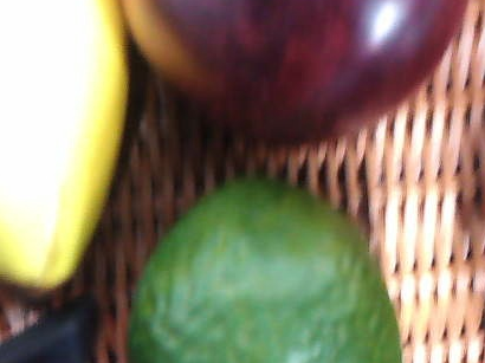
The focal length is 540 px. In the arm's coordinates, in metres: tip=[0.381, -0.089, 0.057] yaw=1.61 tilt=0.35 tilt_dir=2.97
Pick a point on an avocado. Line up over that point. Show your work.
Avocado: at (265, 330)
Going straight down, the gripper lands at: (295, 305)
Gap right in the picture ≈ -0.008 m
Gap up in the picture ≈ 0.002 m
Picture right, in the arm's axes = (cos(yaw), sin(yaw)) = (cos(1.61), sin(1.61)) = (-0.039, 0.999)
Picture up, in the arm's axes = (-sin(yaw), cos(yaw)) = (-0.999, -0.039)
Move = gap right · picture right + gap up · picture up = -0.008 · (-0.039, 0.999) + 0.002 · (-0.999, -0.039) = (-0.002, -0.008) m
New position = tip + move = (0.381, -0.089) + (-0.002, -0.008) = (0.379, -0.097) m
Distance to move = √((-0.002)² + (-0.008)²) = 0.008 m
Already lined up (within 0.02 m)? 0.008 < 0.02, so yes
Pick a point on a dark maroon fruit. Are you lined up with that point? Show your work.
Dark maroon fruit: at (302, 5)
Going straight down, the gripper lands at: (295, 305)
Gap right in the picture ≈ -0.002 m
Gap up in the picture ≈ 0.056 m
Picture right, in the arm's axes = (cos(yaw), sin(yaw)) = (cos(1.61), sin(1.61)) = (-0.039, 0.999)
Picture up, in the arm's axes = (-sin(yaw), cos(yaw)) = (-0.999, -0.039)
Move = gap right · picture right + gap up · picture up = -0.002 · (-0.039, 0.999) + 0.056 · (-0.999, -0.039) = (-0.056, -0.004) m
New position = tip + move = (0.381, -0.089) + (-0.056, -0.004) = (0.325, -0.093) m
Distance to move = √((-0.056)² + (-0.004)²) = 0.056 m
Lined up (within 0.02 m)? 0.056 ≥ 0.02, so no
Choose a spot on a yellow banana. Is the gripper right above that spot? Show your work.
Yellow banana: at (18, 71)
Going straight down, the gripper lands at: (295, 305)
Gap right in the picture ≈ -0.053 m
Gap up in the picture ≈ 0.050 m
Picture right, in the arm's axes = (cos(yaw), sin(yaw)) = (cos(1.61), sin(1.61)) = (-0.039, 0.999)
Picture up, in the arm's axes = (-sin(yaw), cos(yaw)) = (-0.999, -0.039)
Move = gap right · picture right + gap up · picture up = -0.053 · (-0.039, 0.999) + 0.050 · (-0.999, -0.039) = (-0.048, -0.055) m
New position = tip + move = (0.381, -0.089) + (-0.048, -0.055) = (0.333, -0.144) m
Distance to move = √((-0.048)² + (-0.055)²) = 0.073 m
Lined up (within 0.02 m)? 0.073 ≥ 0.02, so no
